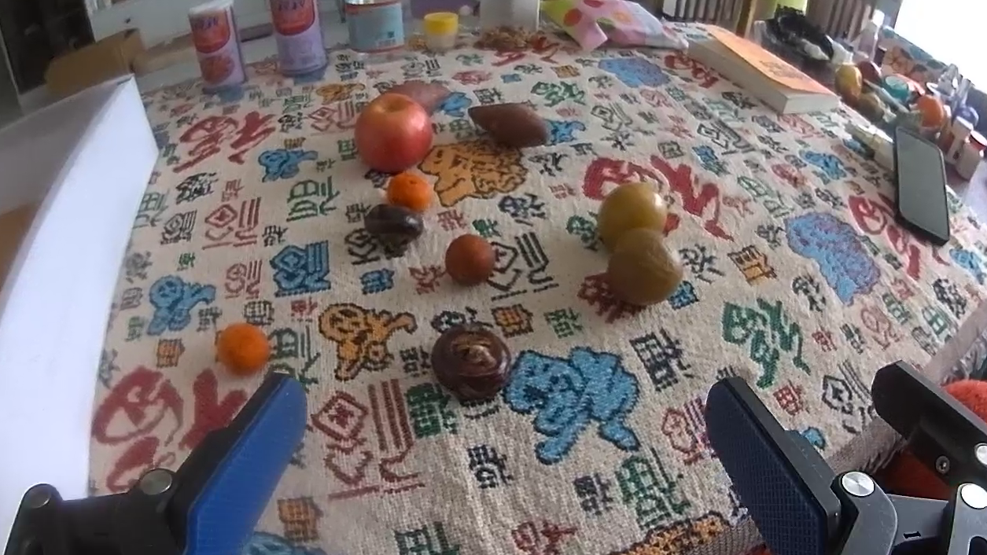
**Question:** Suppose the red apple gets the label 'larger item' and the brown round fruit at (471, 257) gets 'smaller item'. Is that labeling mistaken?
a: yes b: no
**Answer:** b

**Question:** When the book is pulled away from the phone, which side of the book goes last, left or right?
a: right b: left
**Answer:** a

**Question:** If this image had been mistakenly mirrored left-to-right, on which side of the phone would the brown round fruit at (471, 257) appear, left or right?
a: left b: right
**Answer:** b

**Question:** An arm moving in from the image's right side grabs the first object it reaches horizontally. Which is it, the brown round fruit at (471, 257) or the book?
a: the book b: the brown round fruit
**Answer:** a

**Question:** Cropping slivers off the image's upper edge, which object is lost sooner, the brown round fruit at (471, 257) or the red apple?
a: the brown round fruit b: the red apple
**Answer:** b

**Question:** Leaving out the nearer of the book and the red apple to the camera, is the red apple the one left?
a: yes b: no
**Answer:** b

